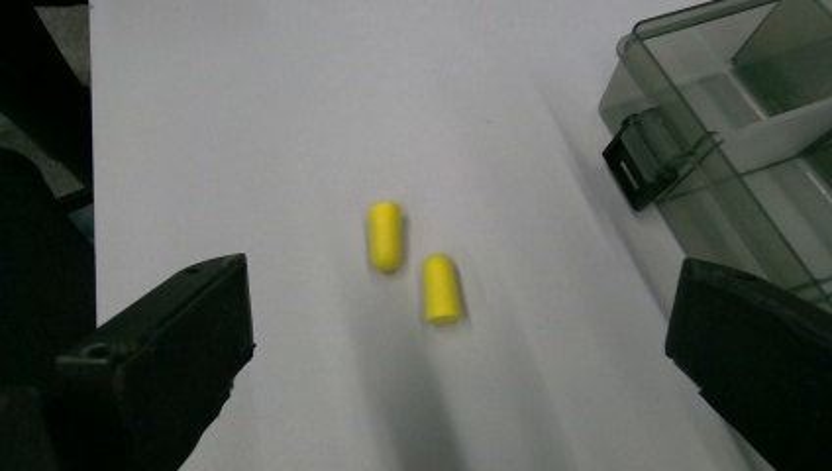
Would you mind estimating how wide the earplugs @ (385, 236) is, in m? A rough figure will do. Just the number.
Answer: 0.01
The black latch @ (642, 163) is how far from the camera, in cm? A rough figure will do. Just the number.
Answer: 15
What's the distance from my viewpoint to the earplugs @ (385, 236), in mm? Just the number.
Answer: 156
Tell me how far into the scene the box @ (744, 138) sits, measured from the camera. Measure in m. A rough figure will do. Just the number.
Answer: 0.13
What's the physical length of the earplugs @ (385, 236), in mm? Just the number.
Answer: 25
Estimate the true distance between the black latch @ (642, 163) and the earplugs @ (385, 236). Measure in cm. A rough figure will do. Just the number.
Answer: 9
